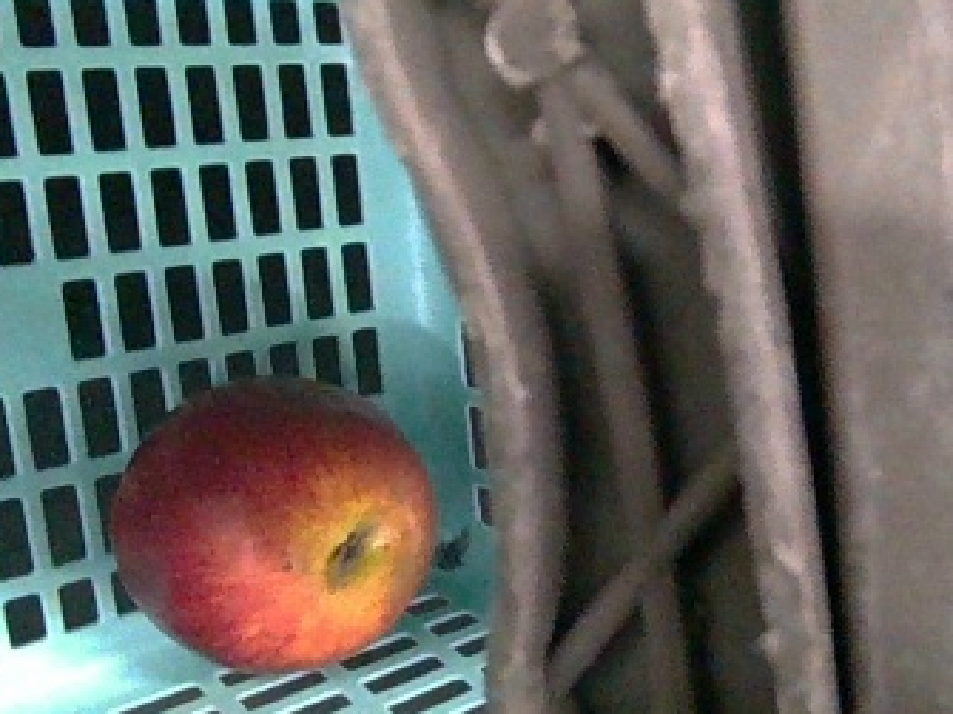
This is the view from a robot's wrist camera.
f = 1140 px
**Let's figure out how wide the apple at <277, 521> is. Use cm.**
about 7.2 centimeters

